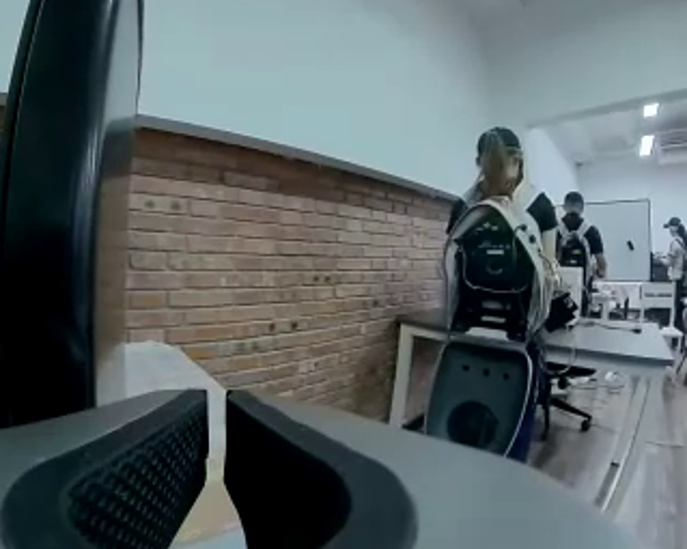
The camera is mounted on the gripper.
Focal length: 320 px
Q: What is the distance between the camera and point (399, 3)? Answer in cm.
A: 157 cm or so.
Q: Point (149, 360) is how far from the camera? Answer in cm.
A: Depth: 77 cm.
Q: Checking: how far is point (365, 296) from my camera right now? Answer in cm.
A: It's about 160 cm away.
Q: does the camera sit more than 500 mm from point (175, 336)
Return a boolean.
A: true
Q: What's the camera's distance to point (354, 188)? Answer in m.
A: 1.49 m or so.
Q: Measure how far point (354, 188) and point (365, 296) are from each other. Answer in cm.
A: The distance is about 50 cm.
